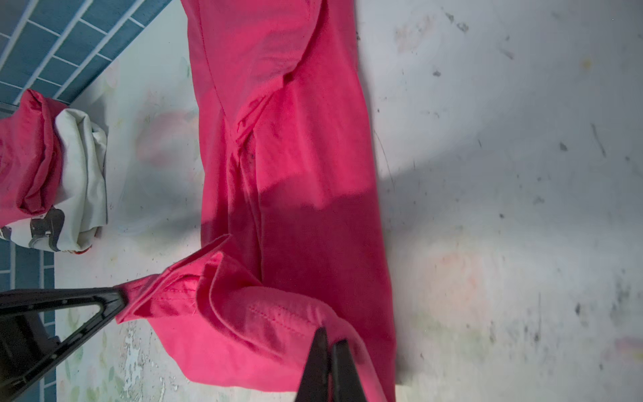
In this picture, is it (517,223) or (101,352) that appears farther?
(101,352)

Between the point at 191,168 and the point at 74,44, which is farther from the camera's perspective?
the point at 74,44

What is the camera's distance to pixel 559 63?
5.46 inches

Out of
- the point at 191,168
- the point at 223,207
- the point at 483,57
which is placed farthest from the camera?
the point at 191,168

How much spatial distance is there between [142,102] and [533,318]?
523mm

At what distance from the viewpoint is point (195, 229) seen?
0.946ft

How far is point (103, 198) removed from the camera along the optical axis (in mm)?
398

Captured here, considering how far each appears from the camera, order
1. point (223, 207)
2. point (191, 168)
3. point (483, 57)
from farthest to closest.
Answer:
point (191, 168) > point (223, 207) > point (483, 57)

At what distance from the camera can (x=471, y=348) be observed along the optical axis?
15.3 centimetres

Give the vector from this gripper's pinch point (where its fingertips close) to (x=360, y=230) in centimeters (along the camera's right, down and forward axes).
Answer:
(2.8, -3.4, 8.6)

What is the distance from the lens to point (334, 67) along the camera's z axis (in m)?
0.20

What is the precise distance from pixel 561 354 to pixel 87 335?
0.31m

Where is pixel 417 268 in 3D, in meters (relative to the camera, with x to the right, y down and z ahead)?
(0.068, 0.042, 0.170)

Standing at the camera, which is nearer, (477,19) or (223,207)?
(477,19)

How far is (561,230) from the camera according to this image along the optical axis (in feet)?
0.45

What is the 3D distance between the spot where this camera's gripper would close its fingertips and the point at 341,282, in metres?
0.09

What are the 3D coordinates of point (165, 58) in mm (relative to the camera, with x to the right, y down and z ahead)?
(-237, -208, 332)

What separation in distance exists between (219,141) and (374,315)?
22.0cm

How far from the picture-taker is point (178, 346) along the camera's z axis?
7.63 inches

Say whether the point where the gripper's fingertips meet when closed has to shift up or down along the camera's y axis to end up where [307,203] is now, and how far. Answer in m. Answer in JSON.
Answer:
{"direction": "up", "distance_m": 0.055}

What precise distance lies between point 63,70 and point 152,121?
32.4 centimetres

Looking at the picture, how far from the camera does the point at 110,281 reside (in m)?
0.39

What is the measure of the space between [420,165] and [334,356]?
0.14 meters

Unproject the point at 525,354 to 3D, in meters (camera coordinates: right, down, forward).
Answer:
(0.124, 0.085, 0.141)

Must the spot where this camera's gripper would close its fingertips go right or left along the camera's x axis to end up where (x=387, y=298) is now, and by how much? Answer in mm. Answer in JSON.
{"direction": "right", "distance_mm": 48}

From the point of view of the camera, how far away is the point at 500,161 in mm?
150

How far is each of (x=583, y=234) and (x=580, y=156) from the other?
4.3 cm
